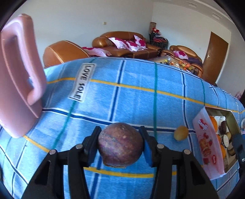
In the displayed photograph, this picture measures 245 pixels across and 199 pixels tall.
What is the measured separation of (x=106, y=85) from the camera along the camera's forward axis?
18.4 centimetres

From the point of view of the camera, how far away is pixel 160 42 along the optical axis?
2.655m

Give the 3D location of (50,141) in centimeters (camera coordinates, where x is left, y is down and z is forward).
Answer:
(11.4, 6.0, 11.4)

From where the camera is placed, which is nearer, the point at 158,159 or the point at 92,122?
the point at 158,159

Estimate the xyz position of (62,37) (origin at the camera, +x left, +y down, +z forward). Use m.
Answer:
(1.169, -1.357, 1.257)

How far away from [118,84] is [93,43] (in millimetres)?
2256

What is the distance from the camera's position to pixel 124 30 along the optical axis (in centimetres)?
223.9

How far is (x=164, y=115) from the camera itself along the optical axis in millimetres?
167

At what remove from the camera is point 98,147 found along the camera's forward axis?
87 millimetres

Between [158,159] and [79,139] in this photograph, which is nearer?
[158,159]

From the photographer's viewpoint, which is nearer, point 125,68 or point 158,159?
point 158,159

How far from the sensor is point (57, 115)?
0.495 feet

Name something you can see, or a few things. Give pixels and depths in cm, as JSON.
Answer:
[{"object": "small yellow-green fruit", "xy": [181, 133], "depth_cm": 12.6}, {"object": "purple-brown fruit", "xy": [121, 144], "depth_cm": 8.0}, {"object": "blue checked cloth", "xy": [138, 99], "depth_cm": 17.7}]

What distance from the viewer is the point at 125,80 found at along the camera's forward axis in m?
0.188

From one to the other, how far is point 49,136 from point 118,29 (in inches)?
116.69

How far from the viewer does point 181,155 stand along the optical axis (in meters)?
0.065

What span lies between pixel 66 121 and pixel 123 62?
0.581ft

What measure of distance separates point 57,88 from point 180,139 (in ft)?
0.897
